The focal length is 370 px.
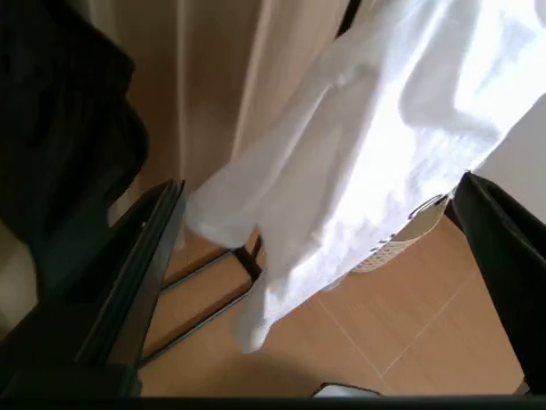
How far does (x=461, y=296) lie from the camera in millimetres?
1464

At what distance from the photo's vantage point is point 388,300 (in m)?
1.404

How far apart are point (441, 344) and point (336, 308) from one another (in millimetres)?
420

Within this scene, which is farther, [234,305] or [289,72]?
[234,305]

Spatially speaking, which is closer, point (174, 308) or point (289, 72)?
point (289, 72)

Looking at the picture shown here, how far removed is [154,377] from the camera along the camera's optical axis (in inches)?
44.06

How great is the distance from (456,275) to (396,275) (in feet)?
0.919

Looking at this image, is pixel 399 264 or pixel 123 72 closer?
pixel 123 72

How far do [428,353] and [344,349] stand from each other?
0.322 meters

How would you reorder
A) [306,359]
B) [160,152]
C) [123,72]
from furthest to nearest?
1. [306,359]
2. [160,152]
3. [123,72]

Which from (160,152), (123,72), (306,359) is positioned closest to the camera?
(123,72)

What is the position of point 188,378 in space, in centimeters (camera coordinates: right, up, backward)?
(-25.4, -52.6, -113.3)

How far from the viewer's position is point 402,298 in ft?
4.647

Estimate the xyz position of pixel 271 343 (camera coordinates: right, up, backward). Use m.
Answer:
(-0.003, -0.460, -1.232)

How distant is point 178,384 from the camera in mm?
1118

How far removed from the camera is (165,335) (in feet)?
3.893

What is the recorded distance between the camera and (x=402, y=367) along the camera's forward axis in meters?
1.266

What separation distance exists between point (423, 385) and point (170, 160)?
43.73 inches

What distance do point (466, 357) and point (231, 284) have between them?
2.978ft

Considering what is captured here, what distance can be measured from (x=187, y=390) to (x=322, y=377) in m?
0.426

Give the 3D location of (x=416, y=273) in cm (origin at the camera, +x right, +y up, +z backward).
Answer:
(59.5, -28.3, -149.2)

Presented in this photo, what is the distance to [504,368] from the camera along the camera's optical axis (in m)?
1.315

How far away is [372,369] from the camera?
1.244 m
